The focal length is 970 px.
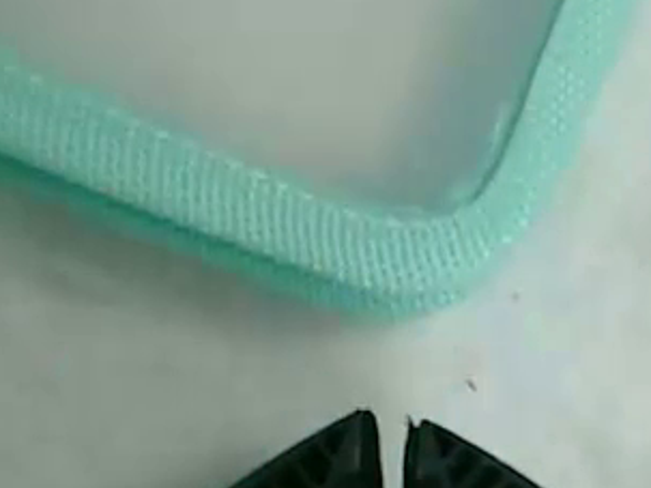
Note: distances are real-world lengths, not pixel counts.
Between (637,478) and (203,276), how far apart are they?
0.086m

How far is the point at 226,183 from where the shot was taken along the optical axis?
15.6 cm

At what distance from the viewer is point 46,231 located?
0.556 feet

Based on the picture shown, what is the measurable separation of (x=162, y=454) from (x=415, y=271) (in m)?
0.052

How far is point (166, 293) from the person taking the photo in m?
0.169

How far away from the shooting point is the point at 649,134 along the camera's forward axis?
0.597ft

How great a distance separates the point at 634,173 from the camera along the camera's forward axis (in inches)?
7.12

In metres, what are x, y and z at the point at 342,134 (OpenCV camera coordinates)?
(0.003, -0.019, 0.174)

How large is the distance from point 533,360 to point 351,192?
4.4cm

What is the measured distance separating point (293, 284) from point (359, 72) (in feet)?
0.129

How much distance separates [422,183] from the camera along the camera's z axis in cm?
17.3

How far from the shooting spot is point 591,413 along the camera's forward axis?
0.565 ft

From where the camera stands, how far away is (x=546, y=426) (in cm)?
17.0

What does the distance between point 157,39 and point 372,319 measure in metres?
0.060

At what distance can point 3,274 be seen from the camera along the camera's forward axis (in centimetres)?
16.8

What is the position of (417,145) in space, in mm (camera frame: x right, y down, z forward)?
(16, -18, 174)

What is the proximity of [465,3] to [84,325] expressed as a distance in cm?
8.7

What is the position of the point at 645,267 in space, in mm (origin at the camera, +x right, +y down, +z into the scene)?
(60, 4, 177)
